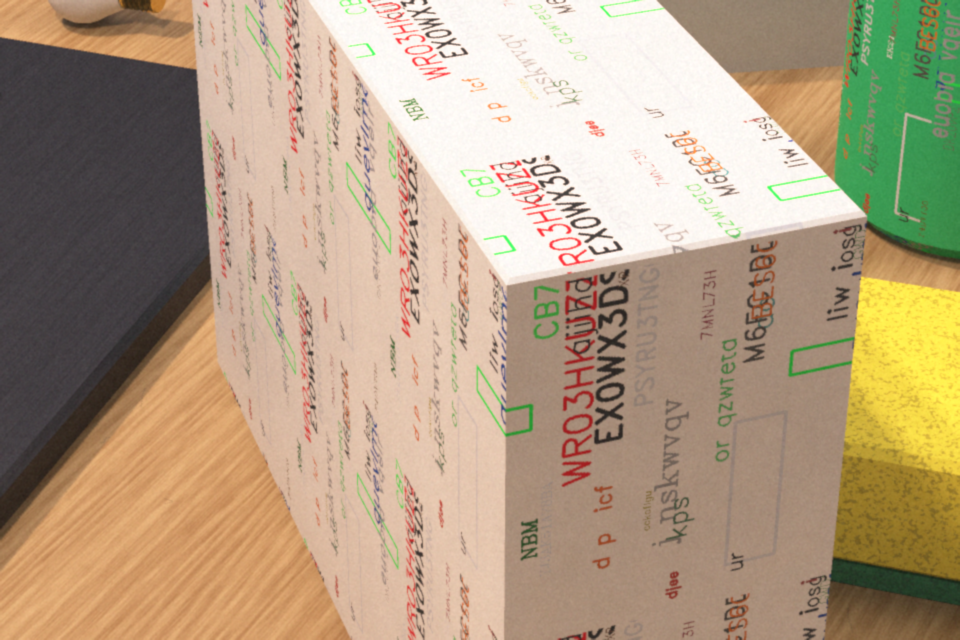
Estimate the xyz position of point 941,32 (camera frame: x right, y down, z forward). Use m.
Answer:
(0.118, -0.073, 0.612)

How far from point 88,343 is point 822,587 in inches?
9.29

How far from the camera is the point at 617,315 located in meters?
0.374

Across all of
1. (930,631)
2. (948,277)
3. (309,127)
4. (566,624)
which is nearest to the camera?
(566,624)

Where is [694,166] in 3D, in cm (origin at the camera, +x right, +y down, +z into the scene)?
(3.5, -2.5, 39.3)

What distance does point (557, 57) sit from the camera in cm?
42.6

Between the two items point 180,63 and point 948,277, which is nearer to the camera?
point 948,277

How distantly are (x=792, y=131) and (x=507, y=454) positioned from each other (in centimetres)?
35.0

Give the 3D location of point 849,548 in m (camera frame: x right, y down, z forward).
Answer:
(0.081, 0.050, 0.527)

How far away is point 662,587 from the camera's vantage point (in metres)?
0.408

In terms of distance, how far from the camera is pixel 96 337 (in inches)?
23.44

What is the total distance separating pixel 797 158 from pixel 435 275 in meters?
0.063

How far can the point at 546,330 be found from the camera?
371mm

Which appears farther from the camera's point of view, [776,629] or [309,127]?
[309,127]

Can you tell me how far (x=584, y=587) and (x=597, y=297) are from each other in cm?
5.7

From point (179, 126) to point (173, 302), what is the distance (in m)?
0.088

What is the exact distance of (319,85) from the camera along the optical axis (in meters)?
0.452

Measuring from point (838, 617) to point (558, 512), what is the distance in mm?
152

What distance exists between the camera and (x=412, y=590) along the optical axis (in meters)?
0.456

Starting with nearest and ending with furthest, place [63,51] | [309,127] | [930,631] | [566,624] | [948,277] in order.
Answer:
[566,624] < [309,127] < [930,631] < [948,277] < [63,51]

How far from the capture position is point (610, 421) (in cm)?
38.5

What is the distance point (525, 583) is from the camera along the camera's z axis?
39.7cm
